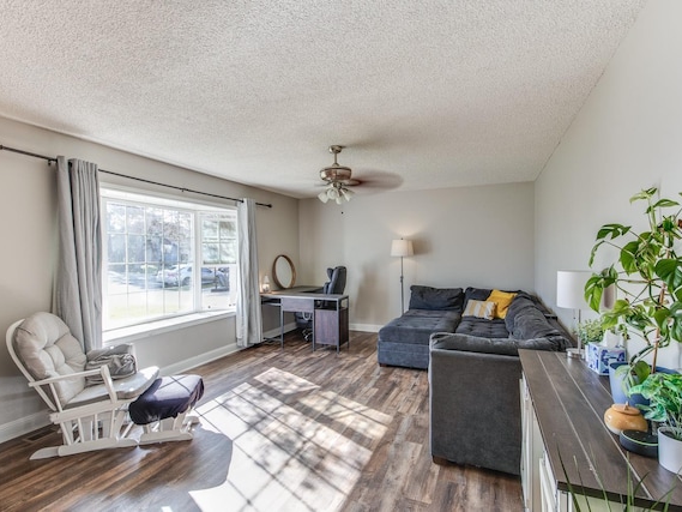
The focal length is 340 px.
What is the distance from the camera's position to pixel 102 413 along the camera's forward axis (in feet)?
8.12

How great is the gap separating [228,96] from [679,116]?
2.30m

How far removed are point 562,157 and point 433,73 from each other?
1.89 metres

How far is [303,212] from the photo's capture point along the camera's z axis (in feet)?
21.7

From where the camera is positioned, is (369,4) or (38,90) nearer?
(369,4)

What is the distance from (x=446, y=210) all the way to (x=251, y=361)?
3.75m

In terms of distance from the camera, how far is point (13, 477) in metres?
2.18

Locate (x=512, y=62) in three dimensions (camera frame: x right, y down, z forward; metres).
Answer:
(0.97, -1.09, 1.93)

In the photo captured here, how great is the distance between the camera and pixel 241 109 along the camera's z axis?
2.51 m

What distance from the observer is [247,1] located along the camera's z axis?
143 centimetres

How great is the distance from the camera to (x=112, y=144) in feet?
10.8

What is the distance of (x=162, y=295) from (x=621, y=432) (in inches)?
171

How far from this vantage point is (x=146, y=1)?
143cm

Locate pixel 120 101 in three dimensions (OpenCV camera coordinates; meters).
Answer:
(-1.51, -1.06, 2.35)

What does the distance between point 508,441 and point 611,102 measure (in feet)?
6.66

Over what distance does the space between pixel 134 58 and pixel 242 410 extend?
276cm

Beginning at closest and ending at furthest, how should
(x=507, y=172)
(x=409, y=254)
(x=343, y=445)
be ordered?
(x=343, y=445), (x=507, y=172), (x=409, y=254)

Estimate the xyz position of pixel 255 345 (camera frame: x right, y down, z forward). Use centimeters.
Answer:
(-129, 137, 523)

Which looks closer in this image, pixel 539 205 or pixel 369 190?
pixel 539 205

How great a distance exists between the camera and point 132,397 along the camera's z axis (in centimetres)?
250

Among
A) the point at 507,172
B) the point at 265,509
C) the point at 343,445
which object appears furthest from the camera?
the point at 507,172

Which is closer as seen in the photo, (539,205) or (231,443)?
(231,443)

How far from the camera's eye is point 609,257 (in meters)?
1.94
